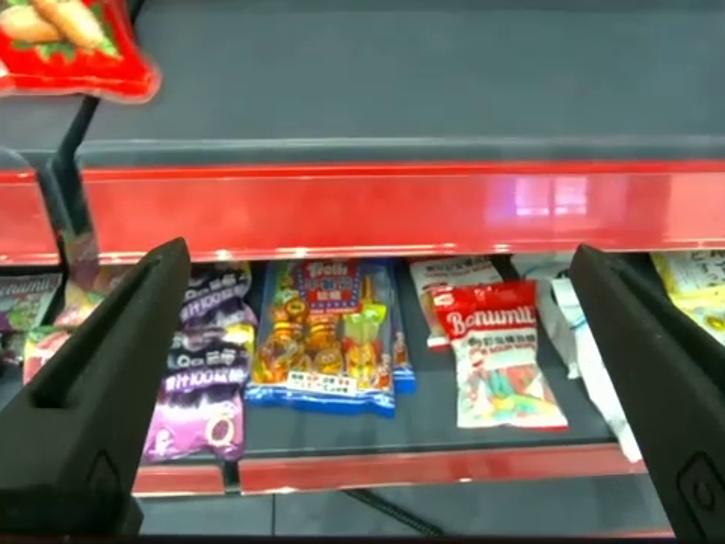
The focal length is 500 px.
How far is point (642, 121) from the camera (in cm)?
21.4
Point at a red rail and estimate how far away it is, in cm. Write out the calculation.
Pixel: (348, 204)
Edge pixels: (456, 165), (457, 253)
Size in the image = √((457 - 456)² + (253 - 165)²) = 88 px
Physical size ≈ 3.8 cm
Distance from the camera = focal length · physical size / size in the image = 500 · 3.8 / 88 = 21.6 cm
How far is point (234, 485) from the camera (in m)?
0.53
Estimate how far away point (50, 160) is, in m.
0.20
